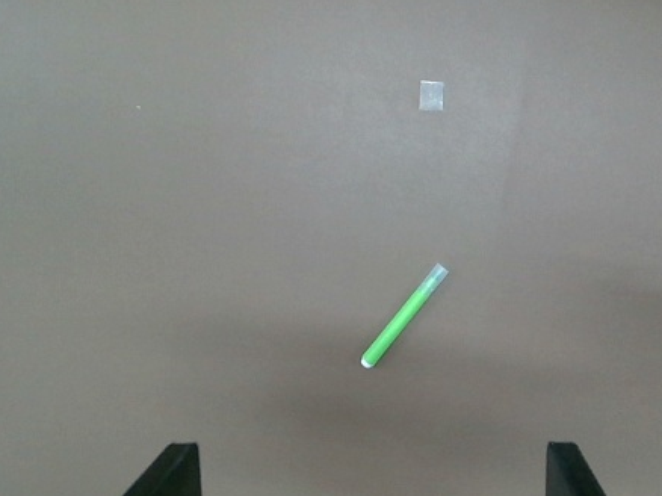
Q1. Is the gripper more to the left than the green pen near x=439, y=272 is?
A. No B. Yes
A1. B.

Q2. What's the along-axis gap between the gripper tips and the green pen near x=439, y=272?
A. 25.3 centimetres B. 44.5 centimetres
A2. B.

